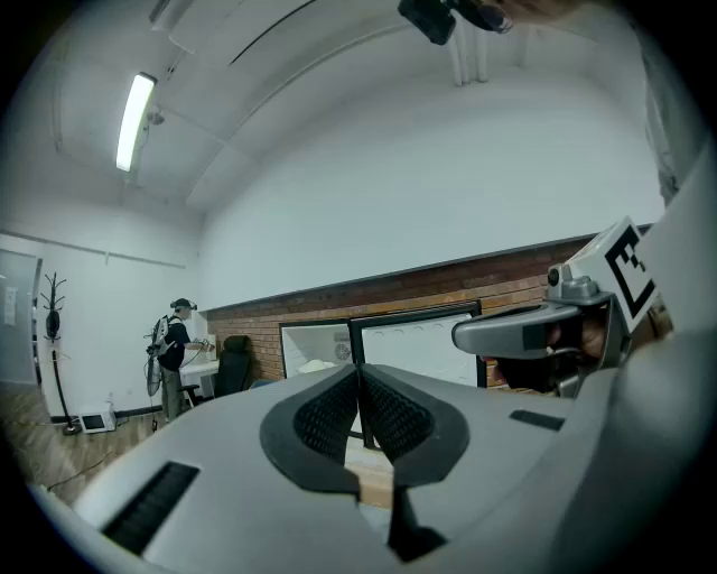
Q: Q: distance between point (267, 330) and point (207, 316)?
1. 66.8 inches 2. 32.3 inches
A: 1.
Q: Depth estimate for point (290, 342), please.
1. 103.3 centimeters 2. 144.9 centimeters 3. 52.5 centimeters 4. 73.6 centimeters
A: 4.
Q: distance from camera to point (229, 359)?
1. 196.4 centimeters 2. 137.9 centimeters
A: 2.
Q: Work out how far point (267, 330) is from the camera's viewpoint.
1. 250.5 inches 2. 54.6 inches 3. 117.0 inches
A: 2.
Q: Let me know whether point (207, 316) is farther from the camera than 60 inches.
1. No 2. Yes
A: 2.
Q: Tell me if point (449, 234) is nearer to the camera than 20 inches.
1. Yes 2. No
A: 2.
